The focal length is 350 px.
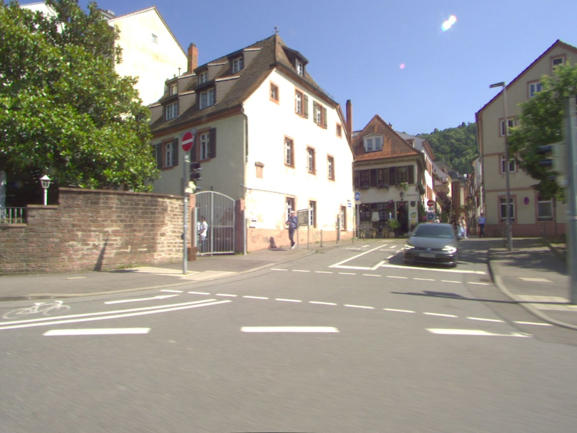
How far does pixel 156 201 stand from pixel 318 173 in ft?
39.7

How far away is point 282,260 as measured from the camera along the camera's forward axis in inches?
507

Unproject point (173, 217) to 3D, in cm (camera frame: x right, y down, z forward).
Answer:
(-423, 3, 1278)

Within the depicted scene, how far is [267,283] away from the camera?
28.9 ft

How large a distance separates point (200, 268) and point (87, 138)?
245 inches

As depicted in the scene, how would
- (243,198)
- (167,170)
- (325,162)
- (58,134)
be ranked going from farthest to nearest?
(325,162) → (167,170) → (243,198) → (58,134)

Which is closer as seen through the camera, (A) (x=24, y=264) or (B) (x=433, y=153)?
(A) (x=24, y=264)

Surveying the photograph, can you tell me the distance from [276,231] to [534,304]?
1204 centimetres

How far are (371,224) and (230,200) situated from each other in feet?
60.2

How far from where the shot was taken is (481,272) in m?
11.9

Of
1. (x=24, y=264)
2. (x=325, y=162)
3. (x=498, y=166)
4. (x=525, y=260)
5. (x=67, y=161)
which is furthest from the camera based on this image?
(x=498, y=166)

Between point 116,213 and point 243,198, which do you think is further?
point 243,198

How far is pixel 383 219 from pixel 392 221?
1337 millimetres

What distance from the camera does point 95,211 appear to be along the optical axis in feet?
35.6

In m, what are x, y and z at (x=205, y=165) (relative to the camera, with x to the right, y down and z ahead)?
(-4.21, -2.50, 17.82)

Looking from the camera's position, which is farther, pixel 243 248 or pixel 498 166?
pixel 498 166

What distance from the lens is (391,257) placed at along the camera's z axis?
15.3 meters

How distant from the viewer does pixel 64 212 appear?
34.3 ft

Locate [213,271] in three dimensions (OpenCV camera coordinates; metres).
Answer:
(-2.24, 1.58, 10.47)

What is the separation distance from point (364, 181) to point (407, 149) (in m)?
4.46

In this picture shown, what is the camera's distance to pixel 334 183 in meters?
24.0

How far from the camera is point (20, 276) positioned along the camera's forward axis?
9491 millimetres

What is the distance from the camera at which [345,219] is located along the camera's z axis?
25440 millimetres
